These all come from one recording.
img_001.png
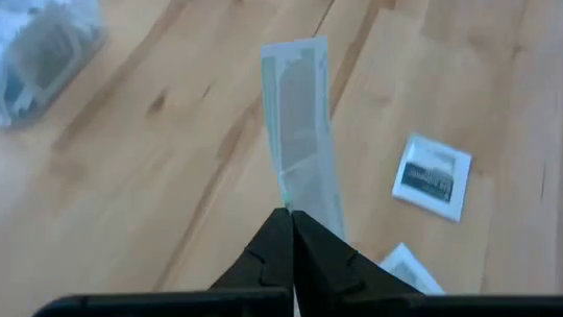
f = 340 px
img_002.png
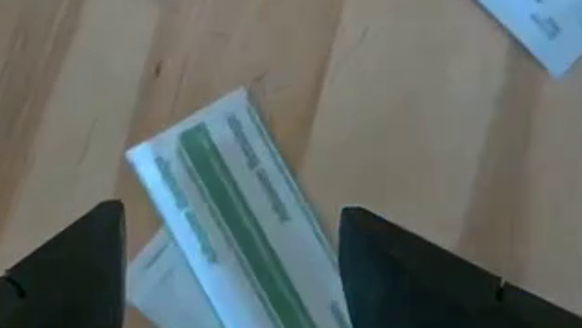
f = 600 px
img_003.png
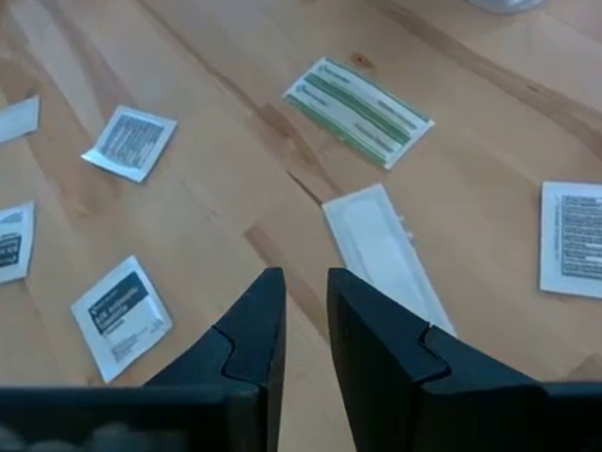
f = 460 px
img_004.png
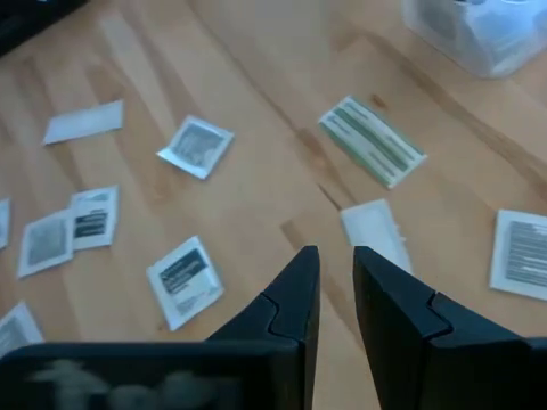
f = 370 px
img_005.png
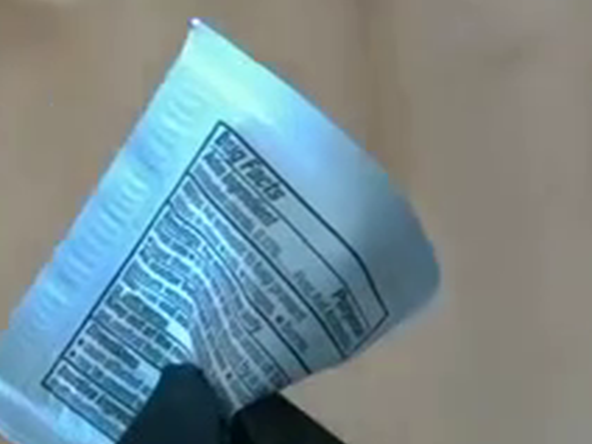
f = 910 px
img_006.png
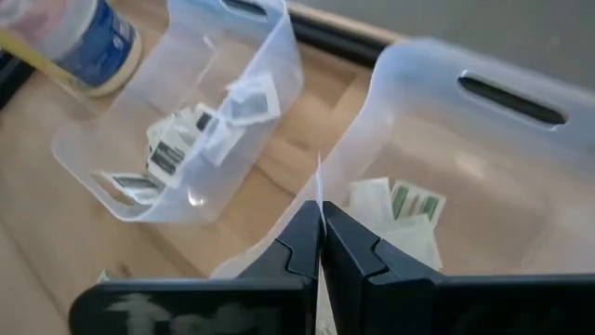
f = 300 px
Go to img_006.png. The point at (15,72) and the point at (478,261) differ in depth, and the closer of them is the point at (478,261).
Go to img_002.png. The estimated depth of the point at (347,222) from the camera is 106 millimeters.
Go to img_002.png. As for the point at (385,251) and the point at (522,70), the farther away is the point at (522,70).
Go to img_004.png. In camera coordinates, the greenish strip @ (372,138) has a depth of 292 millimeters.
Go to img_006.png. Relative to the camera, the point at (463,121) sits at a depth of 225 millimeters.
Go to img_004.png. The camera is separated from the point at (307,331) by 63 millimeters.
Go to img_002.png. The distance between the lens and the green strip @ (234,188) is 145 millimeters.
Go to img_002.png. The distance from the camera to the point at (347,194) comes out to 152 millimeters.
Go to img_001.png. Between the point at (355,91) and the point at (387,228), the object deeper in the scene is the point at (355,91).
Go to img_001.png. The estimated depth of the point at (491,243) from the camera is 235 millimeters.
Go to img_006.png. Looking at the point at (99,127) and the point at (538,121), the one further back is the point at (99,127).
